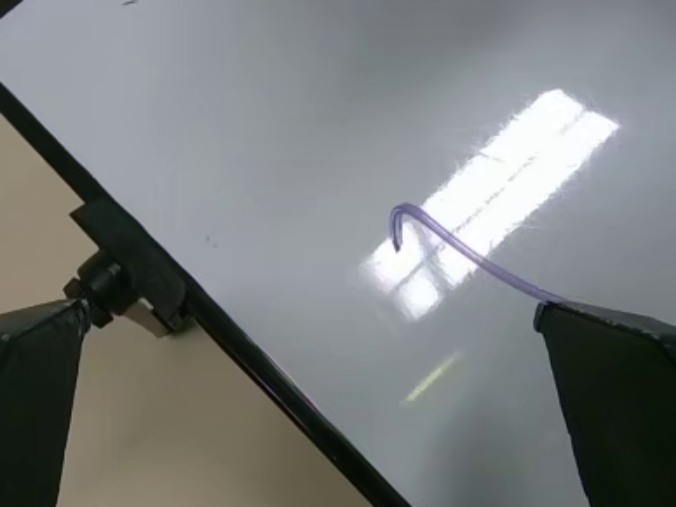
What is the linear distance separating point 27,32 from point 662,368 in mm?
157

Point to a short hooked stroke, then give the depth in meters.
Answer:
(443, 241), 0.149 meters

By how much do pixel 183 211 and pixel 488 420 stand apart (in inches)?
3.03

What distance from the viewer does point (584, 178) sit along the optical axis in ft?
0.503

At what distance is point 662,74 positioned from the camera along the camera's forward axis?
161mm

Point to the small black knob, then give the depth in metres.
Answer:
[112, 288], 0.142 metres

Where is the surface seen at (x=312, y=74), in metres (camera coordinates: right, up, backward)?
(-0.006, 0.042, -0.161)

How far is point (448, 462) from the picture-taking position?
13.4 centimetres

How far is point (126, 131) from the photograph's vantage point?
156 mm

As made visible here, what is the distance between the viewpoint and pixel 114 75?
161mm

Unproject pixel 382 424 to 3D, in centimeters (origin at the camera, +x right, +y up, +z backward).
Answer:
(0.9, -3.4, -13.7)

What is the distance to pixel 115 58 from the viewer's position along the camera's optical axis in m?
0.162

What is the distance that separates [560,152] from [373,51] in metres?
0.048

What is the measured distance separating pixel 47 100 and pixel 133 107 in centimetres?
2.1

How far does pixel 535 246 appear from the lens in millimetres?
148

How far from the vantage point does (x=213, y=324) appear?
0.468ft
